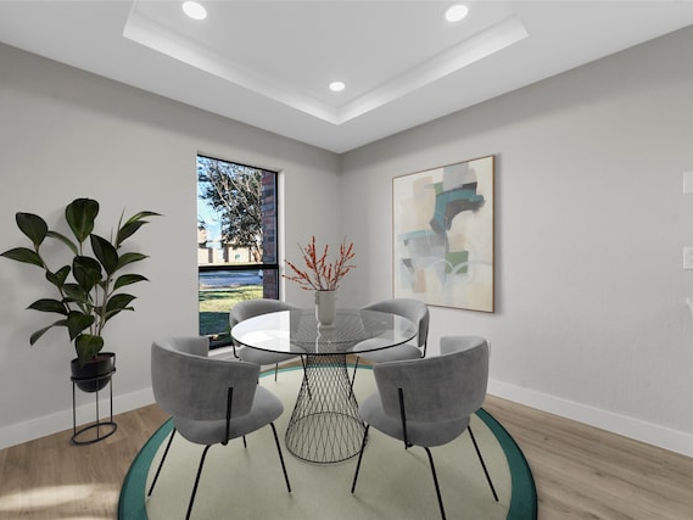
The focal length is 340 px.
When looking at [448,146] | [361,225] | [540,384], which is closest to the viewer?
[540,384]

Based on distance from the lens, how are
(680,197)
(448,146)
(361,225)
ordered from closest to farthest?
(680,197)
(448,146)
(361,225)

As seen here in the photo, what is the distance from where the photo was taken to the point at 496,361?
10.1ft

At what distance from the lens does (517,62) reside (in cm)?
250

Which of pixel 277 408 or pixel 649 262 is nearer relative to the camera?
pixel 277 408

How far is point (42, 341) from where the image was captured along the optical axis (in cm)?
231

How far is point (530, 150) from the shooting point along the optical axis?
2.87 meters

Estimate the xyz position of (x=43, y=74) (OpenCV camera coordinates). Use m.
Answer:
(-2.11, -1.29, 2.32)

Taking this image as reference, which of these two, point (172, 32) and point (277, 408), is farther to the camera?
point (172, 32)

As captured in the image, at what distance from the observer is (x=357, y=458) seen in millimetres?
2095

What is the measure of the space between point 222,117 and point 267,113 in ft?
1.54

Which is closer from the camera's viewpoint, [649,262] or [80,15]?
[80,15]

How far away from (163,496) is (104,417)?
1.21 m

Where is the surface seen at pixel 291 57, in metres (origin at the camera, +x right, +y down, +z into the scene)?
(-0.43, -1.57, 2.66)

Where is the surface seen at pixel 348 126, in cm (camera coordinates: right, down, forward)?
(2, -140, 359)

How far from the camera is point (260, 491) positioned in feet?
5.92

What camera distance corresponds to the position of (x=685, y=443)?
7.18ft

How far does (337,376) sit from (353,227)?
6.16 ft

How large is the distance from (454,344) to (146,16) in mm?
2776

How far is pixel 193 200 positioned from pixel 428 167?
2.32 meters

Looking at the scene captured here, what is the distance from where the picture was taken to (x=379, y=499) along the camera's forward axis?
1.75 meters

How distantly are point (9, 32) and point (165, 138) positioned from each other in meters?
1.07

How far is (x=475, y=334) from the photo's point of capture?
3226 mm
